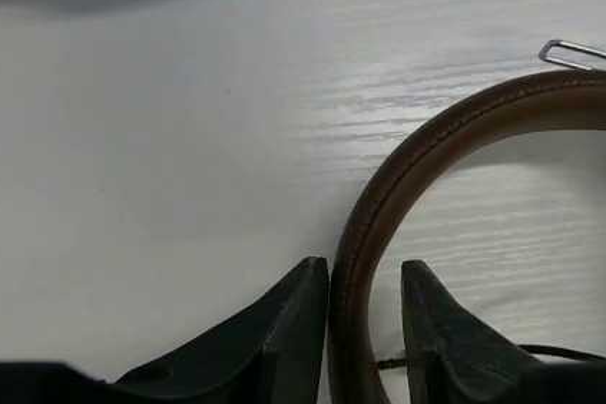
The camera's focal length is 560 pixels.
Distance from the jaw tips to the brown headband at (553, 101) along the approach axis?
roughly 35 mm
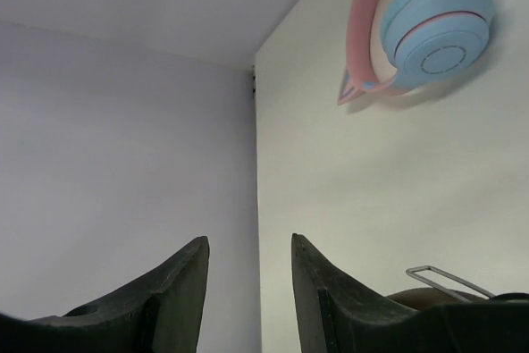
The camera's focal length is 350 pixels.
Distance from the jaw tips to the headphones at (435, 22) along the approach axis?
roughly 182 mm
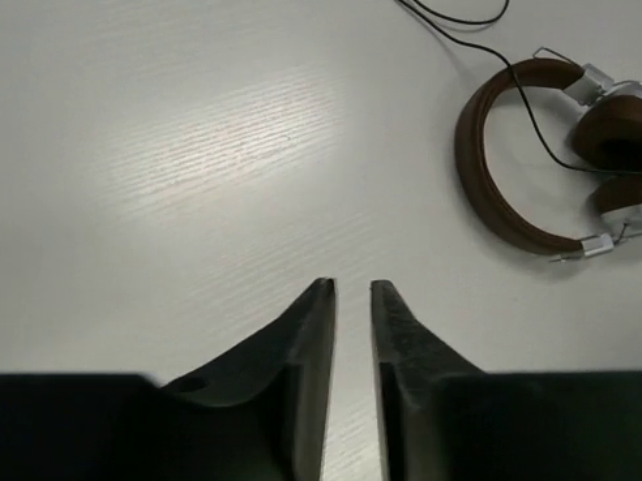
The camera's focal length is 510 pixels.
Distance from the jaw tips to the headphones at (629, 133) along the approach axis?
roughly 213 mm
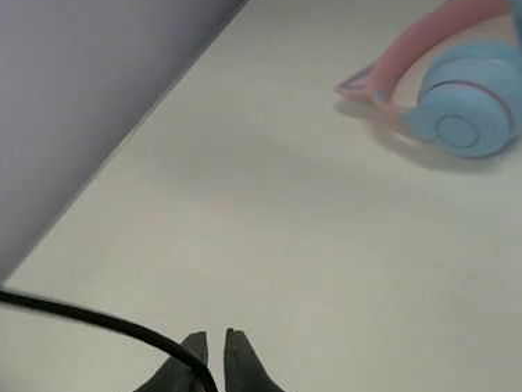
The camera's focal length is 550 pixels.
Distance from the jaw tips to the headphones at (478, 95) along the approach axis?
roughly 254 mm
